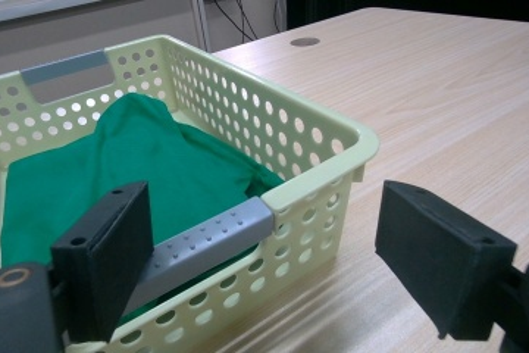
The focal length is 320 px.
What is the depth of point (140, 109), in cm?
29.9
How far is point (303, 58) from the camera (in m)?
0.472
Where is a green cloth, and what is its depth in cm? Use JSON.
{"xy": [141, 147], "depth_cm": 27.2}
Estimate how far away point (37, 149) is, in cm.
32.4
